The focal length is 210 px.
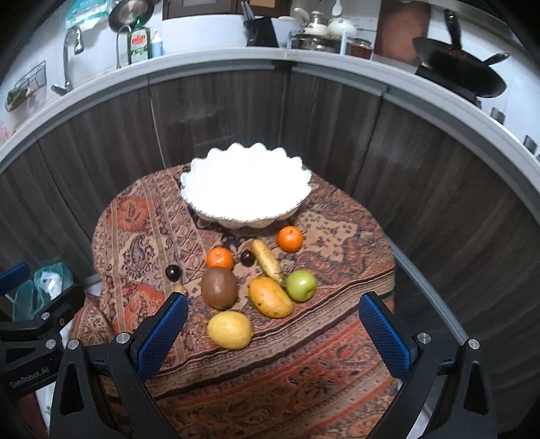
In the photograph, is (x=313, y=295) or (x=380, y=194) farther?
(x=380, y=194)

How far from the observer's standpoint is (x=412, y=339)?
63 millimetres

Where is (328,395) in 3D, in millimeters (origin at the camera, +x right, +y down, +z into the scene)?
(72, 214, 203)

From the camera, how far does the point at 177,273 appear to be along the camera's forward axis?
1.068 feet

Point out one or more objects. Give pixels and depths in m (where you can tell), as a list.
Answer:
- banana (266, 260): 0.345 m
- lemon (230, 329): 0.243 m
- mango (270, 297): 0.292 m
- white scalloped bowl (245, 189): 0.492 m
- patterned cloth (324, 341): 0.274 m
- wok (459, 78)

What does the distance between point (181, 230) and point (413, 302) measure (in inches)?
23.70

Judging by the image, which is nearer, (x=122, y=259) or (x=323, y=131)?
(x=122, y=259)

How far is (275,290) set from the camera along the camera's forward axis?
0.300 meters

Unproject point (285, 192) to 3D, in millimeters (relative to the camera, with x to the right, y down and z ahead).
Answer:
(28, -93, 483)

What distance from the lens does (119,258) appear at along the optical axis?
0.338 metres

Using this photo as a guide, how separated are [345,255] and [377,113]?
32.7 centimetres

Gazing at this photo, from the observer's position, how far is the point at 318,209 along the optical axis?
46.9 centimetres

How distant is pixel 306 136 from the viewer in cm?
61.8

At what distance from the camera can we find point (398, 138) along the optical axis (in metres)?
0.358

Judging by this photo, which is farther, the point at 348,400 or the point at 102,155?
the point at 102,155

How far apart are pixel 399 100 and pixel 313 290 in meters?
0.415

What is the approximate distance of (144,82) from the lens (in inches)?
14.82

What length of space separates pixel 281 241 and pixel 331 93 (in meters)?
0.418
